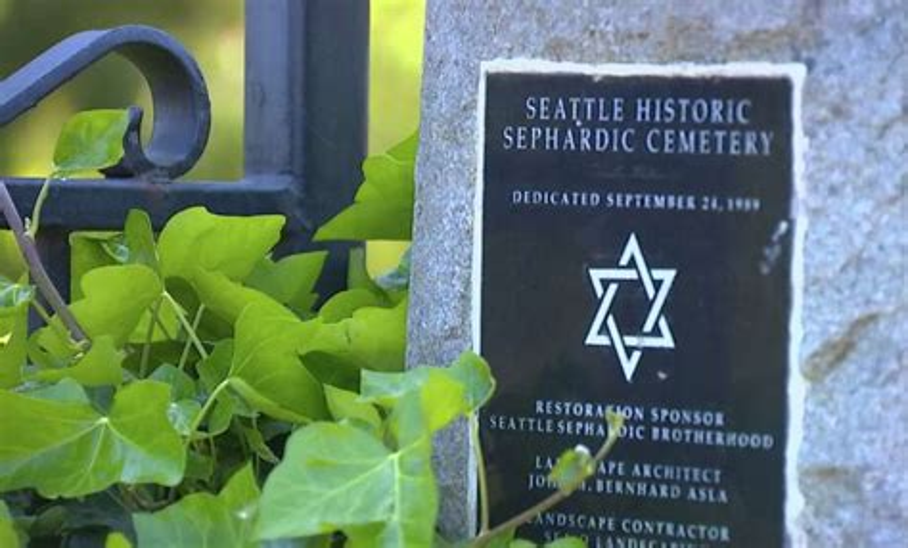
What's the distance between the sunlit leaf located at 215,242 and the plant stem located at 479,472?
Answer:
About 0.32 metres, straight-line.
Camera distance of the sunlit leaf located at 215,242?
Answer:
I'd say 1.62 metres.
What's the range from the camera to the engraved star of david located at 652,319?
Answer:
Approximately 1.42 metres.
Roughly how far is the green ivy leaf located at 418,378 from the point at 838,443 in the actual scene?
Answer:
Approximately 0.24 metres.
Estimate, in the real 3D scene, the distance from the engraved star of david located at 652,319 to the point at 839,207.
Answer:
About 0.13 metres.
